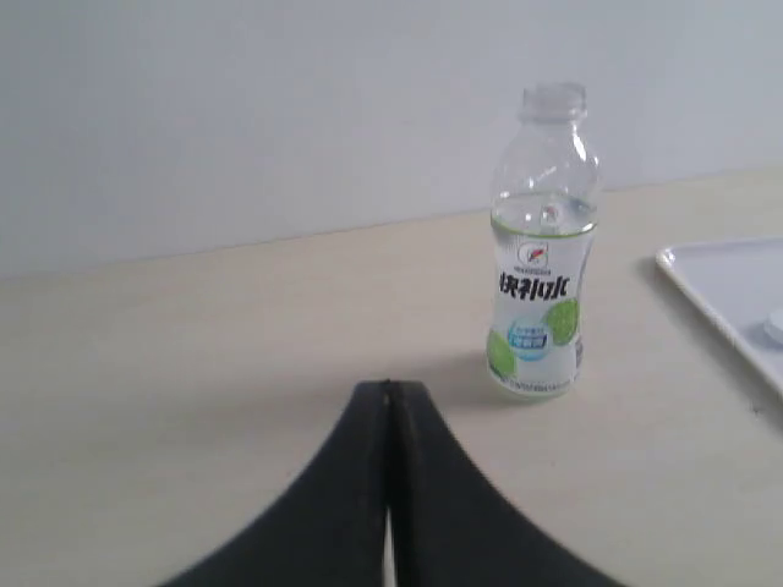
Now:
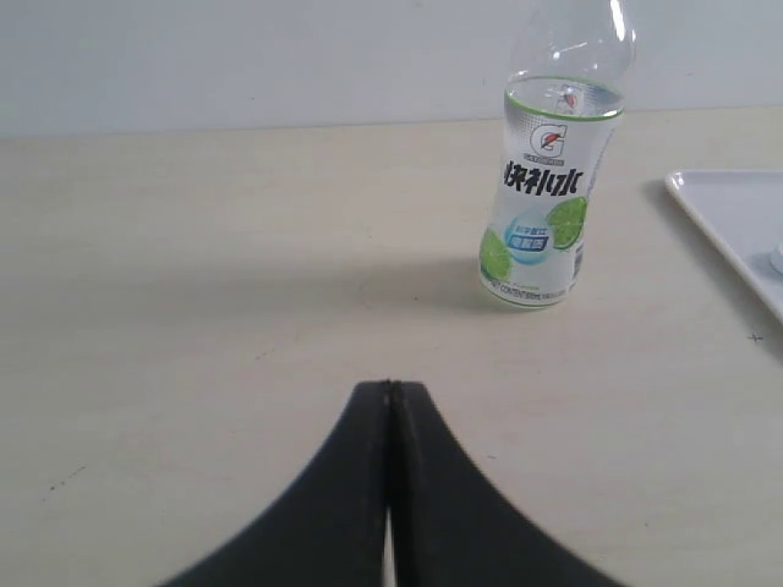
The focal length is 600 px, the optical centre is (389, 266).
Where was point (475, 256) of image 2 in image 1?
[483, 352]
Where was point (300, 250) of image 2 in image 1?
[322, 360]
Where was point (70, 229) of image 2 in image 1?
[112, 360]
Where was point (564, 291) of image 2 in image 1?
[569, 382]
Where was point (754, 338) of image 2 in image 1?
[753, 410]
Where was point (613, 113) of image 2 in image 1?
[589, 226]
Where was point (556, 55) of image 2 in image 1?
[530, 184]
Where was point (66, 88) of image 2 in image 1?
[101, 225]
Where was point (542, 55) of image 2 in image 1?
[518, 186]
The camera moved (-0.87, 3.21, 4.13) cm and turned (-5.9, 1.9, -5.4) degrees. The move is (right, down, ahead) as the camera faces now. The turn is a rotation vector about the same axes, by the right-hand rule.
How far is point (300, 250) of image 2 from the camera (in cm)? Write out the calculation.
Same point in image 1: (322, 360)
Lens distortion: small
With the camera's turn undone = (322, 360) rotated by (5.9, -1.9, 5.4) degrees = (297, 290)
Shift in y = 290 - 250 = 40 px
Pixels from centre = 290 - 266 = 24 px
Depth = (focal length * move down - pixels from centre * move ahead) / shift = (600 * 3.21 - 24 * 4.13) / 40 = (1926 - 99.12) / 40 = 1826.88 / 40 = 45.7 cm
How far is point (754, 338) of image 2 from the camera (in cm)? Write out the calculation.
Same point in image 1: (753, 410)
Lens distortion: small
With the camera's turn undone = (753, 410) rotated by (5.9, -1.9, 5.4) degrees = (707, 375)
Shift in x = 707 - 754 = -47 px
Pixels from centre = 707 - 389 = 318 px
Depth = (focal length * move right - pixels from centre * move ahead) / shift = (600 * (-0.87) - 318 * 4.13) / (-47) = (-522 - 1313.34) / (-47) = -1835.34 / (-47) = 39.0 cm
